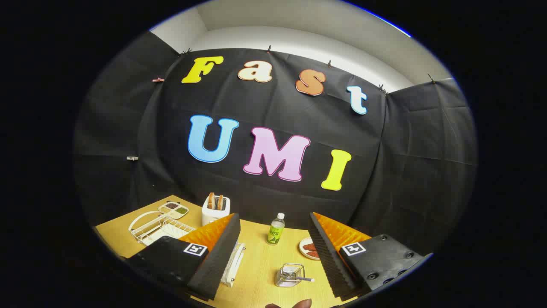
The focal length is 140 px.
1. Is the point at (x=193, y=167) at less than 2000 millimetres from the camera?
Yes
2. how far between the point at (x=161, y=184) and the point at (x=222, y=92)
892 millimetres
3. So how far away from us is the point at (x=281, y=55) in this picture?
806 millimetres
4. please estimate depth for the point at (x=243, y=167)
824 millimetres
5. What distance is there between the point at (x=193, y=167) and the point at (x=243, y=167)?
343 millimetres
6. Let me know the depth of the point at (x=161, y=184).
775 millimetres
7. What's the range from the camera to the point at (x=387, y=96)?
882 millimetres
